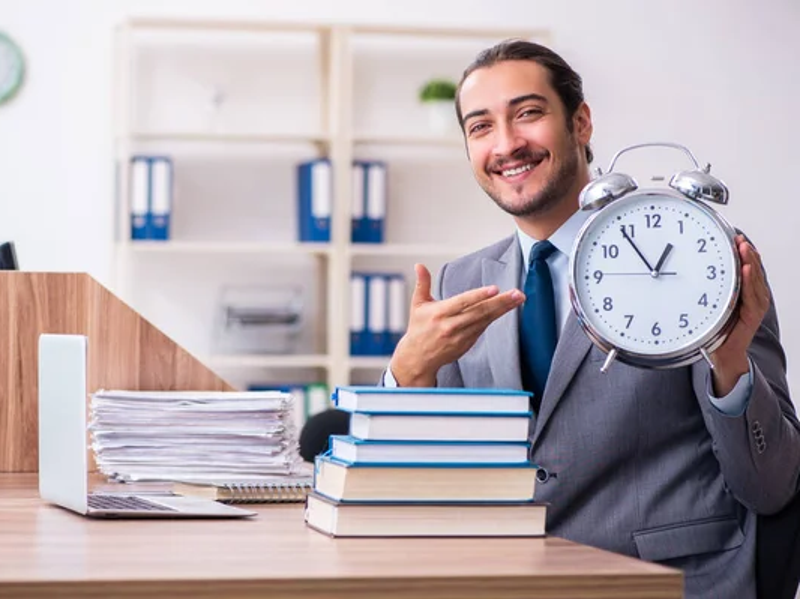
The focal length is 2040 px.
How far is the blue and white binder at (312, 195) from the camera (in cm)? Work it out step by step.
Endpoints: (314, 159), (314, 242)
Physical span: about 28.8 cm
Apparent span = 242 - 159 = 83 px
Distance from the camera = focal length * physical span / apparent span = 2040 * 28.8 / 83 = 707.9 cm
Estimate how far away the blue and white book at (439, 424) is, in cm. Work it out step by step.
Endpoints: (349, 426), (528, 428)
Physical span: about 28.0 cm
Apparent span = sqrt((528 - 349)^2 + (428 - 426)^2) = 179 px
Distance from the camera = focal length * physical span / apparent span = 2040 * 28.0 / 179 = 319.1 cm
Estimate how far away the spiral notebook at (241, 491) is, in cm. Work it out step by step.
Endpoints: (173, 491), (312, 488)
Physical span: about 27.6 cm
Apparent span = sqrt((312 - 173)^2 + (491 - 488)^2) = 139 px
Distance from the camera = focal length * physical span / apparent span = 2040 * 27.6 / 139 = 405.1 cm
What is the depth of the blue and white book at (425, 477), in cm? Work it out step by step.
Endpoints: (313, 477), (535, 487)
Physical span: about 34.4 cm
Apparent span = sqrt((535 - 313)^2 + (487 - 477)^2) = 222 px
Distance from the camera = focal length * physical span / apparent span = 2040 * 34.4 / 222 = 316.1 cm
